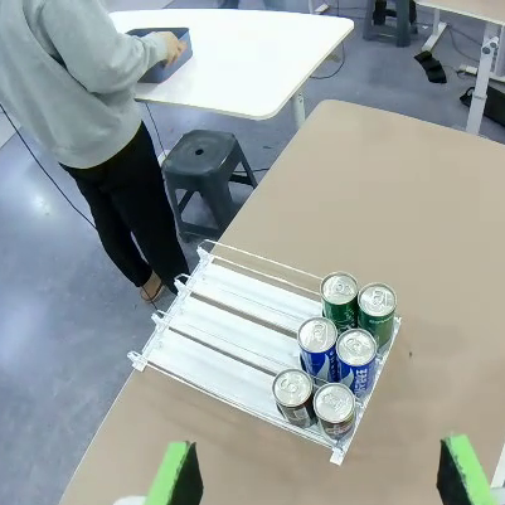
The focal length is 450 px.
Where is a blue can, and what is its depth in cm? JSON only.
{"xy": [316, 336], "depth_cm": 57.7}
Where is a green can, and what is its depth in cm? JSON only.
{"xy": [375, 299], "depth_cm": 59.8}
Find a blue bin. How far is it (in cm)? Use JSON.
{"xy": [163, 74], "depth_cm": 116.2}
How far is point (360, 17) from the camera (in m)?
2.96
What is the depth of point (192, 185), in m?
1.69
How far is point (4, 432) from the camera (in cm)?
155.9
